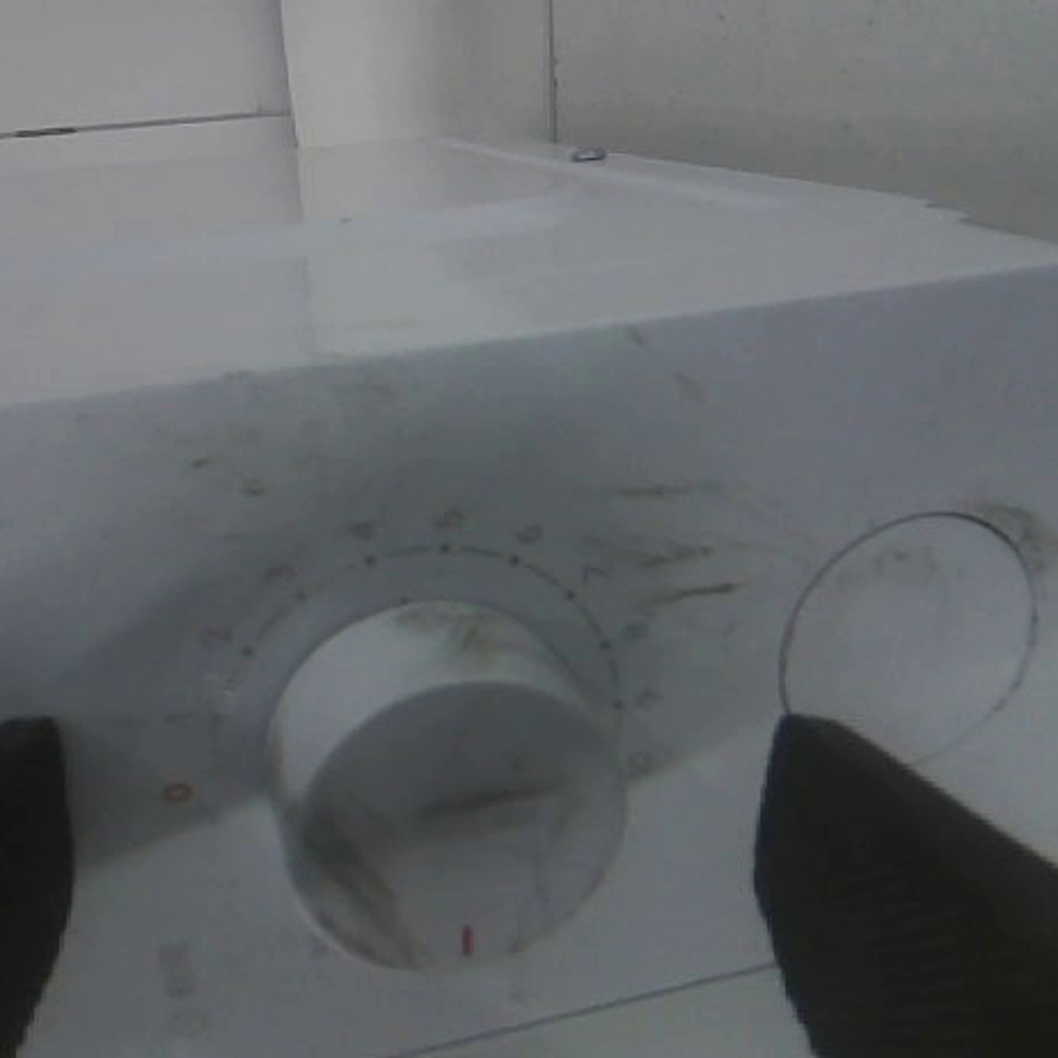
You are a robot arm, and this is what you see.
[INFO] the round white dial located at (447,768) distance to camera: 116 millimeters
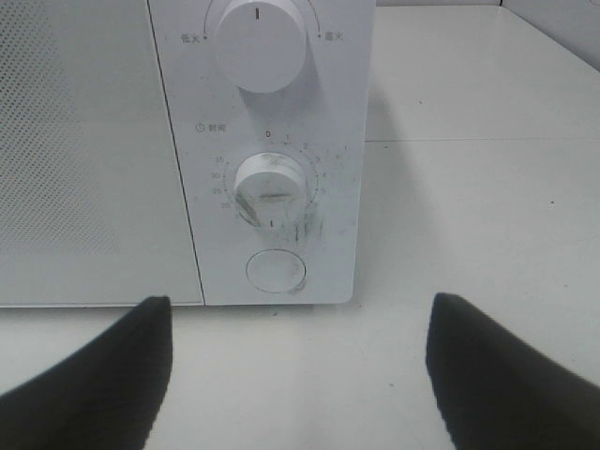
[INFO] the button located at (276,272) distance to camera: 280 millimeters
